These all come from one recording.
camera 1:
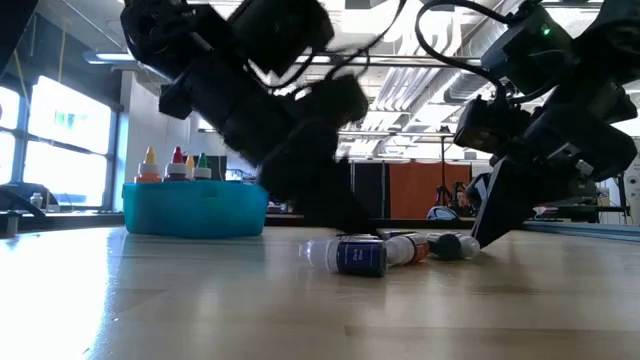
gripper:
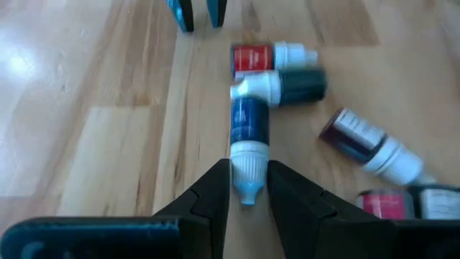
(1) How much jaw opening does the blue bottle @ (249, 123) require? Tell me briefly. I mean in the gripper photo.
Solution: That'd be about 0.017 m.
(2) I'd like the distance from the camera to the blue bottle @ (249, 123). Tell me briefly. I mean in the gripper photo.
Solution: Close to 0.109 m.
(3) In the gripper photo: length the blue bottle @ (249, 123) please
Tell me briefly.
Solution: My estimate is 0.051 m.
